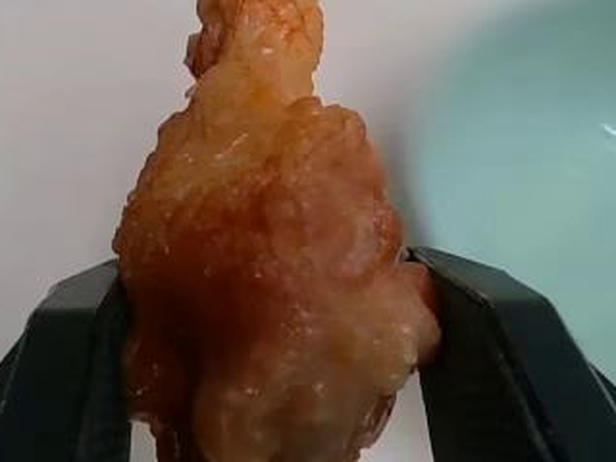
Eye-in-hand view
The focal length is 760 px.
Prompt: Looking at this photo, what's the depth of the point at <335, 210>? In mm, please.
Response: Roughly 81 mm.

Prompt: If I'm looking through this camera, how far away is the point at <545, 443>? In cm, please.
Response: I'd say 6.6 cm.

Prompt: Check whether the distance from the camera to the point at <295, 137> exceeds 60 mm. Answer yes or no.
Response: yes

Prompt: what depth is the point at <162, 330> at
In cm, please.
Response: Roughly 8.3 cm from the viewpoint.

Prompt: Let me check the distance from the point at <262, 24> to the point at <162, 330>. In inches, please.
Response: Close to 1.7 in.

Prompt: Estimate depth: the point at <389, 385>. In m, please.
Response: It's about 0.079 m away.

